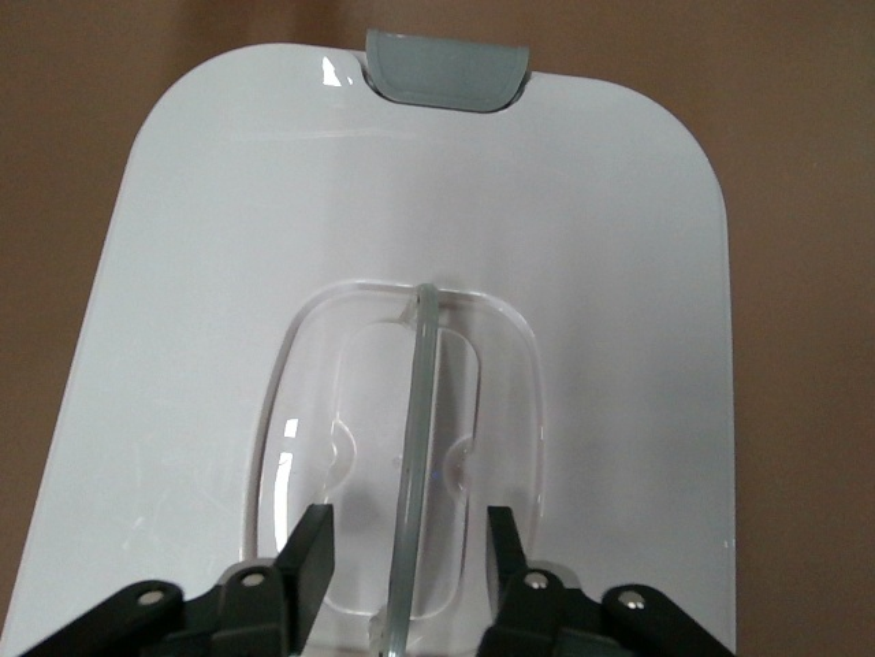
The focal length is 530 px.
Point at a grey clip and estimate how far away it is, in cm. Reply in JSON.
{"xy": [427, 71], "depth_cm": 21.5}
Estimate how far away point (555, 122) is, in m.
0.212
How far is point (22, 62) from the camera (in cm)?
37.0
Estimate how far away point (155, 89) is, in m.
0.369
